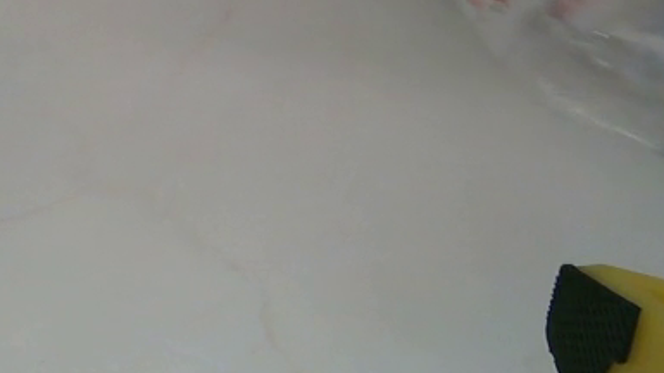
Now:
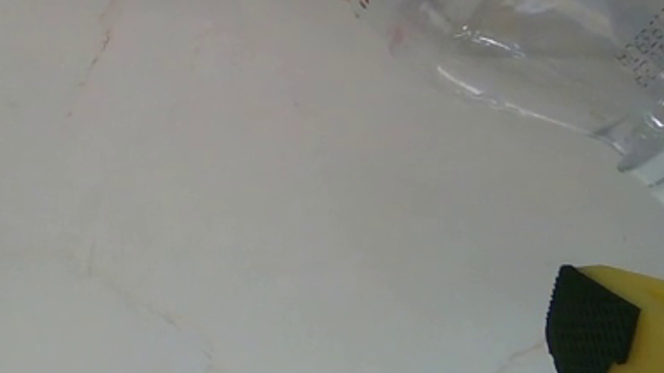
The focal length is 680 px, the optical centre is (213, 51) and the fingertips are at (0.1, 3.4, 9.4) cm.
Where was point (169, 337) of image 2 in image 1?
[231, 283]
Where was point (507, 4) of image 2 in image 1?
[614, 28]
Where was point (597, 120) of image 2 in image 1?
out of view
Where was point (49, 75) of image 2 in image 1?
[163, 37]
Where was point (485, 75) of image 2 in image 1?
[582, 84]
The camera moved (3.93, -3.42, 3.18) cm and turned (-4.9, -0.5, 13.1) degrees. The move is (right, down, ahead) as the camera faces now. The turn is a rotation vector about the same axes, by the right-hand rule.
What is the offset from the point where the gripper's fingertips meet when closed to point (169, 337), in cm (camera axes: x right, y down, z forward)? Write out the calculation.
Match in image 1: (231, 283)
Lens distortion: small
Without the rotation = (231, 283) rotated by (4.9, 0.5, -13.1) degrees = (281, 210)
Disparity in y = 210 − 337 = -127 px
Pixels from centre = 210 − 51 = 159 px
Depth = (focal length × move down − pixels from centre × move ahead) / disparity = (680 × (-3.42) − 159 × 3.18) / (-127) = (-2325.6 − 505.62) / (-127) = -2831.22 / (-127) = 22.3 cm
Right of the camera = (x − centre x) × depth / focal length = (169 − 213) × 22.3 / 680 = -1.4 cm
Down from the camera = (y − centre y) × depth / focal length = (337 − 51) × 22.3 / 680 = 9.4 cm
Offset = (right, down, depth) − fingertips = (-1.4, 9.4, 22.3) − (0.1, 3.4, 9.4) = (-1.5, 6.0, 12.9) cm
Would closing now pinch that exact spot? no
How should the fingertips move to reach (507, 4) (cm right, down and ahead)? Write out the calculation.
Match in image 1: (614, 28)
Lens distortion: small
Without the rotation = (614, 28) rotated by (4.9, 0.5, -13.1) degrees = (604, -123)
Disparity in y = -123 − 4 = -127 px
Pixels from centre = -123 − 51 = -174 px
Depth = (focal length × move down − pixels from centre × move ahead) / disparity = (680 × (-3.42) − (-174) × 3.18) / (-127) = (-2325.6 − (-553.32)) / (-127) = -1772.28 / (-127) = 14.0 cm
Right of the camera = (x − centre x) × depth / focal length = (507 − 213) × 14.0 / 680 = 6.1 cm
Down from the camera = (y − centre y) × depth / focal length = (4 − 51) × 14.0 / 680 = -1.0 cm
Offset = (right, down, depth) − fingertips = (6.1, -1.0, 14.0) − (0.1, 3.4, 9.4) = (6.0, -4.4, 4.6) cm
Would closing now pinch that exact spot? no
